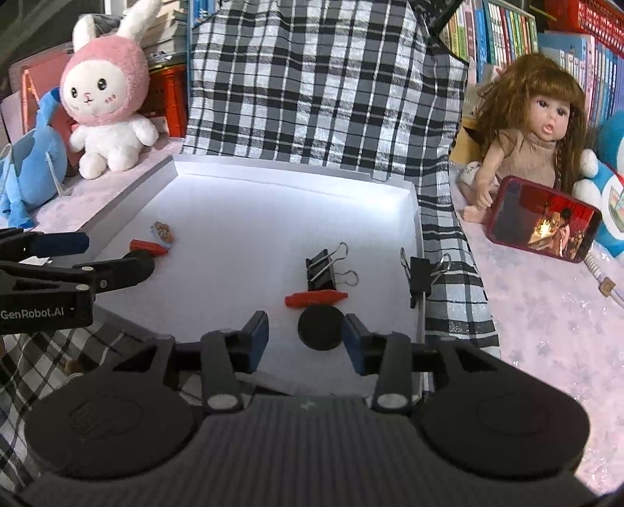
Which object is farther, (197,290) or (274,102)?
(274,102)

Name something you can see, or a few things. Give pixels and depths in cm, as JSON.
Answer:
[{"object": "black binder clip", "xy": [324, 267], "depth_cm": 22.1}]

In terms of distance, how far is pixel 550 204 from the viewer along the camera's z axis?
0.239 m

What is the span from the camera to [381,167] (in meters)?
0.373

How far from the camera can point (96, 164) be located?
1.222 feet

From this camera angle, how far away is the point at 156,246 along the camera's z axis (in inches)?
9.45

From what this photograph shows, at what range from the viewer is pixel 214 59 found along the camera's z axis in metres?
0.344

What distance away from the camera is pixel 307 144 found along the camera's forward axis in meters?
0.379

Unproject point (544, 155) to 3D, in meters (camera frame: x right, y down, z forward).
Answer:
(0.303, -0.119, 0.267)

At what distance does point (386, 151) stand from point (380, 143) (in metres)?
0.013

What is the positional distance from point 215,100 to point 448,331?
1.345 feet

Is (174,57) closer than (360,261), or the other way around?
(360,261)

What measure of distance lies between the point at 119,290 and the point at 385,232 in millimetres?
252

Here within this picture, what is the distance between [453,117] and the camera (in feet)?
1.059

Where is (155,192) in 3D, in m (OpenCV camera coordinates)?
(-0.189, -0.069, 0.319)

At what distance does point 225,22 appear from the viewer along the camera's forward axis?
317 mm

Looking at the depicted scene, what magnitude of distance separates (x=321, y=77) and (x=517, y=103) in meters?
0.257
